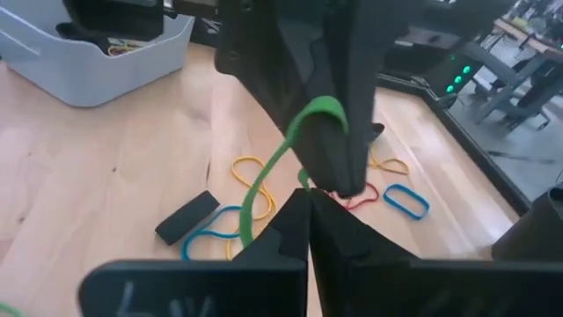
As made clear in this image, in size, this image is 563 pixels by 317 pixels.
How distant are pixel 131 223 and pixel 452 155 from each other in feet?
1.71

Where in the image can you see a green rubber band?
[281,151]

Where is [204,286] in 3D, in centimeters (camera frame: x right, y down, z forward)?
(-0.9, 1.5, 3.4)

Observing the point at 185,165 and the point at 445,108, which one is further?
the point at 445,108

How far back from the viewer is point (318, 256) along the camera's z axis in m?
0.09

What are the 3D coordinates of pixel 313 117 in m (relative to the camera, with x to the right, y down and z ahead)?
(0.011, -0.013, 0.097)

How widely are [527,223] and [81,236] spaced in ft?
1.46

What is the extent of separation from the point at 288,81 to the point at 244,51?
29mm

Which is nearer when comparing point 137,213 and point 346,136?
point 346,136

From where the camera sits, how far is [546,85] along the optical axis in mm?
2861

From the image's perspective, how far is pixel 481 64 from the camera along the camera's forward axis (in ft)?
9.97

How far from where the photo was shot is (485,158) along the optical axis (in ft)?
1.68

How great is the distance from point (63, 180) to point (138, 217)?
0.07 metres

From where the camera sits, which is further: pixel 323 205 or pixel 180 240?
pixel 180 240

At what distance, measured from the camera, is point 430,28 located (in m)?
0.14

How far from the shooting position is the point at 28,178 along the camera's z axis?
9.24 inches

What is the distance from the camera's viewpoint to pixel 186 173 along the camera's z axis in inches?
11.54

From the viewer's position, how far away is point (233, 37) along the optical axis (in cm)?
11.5
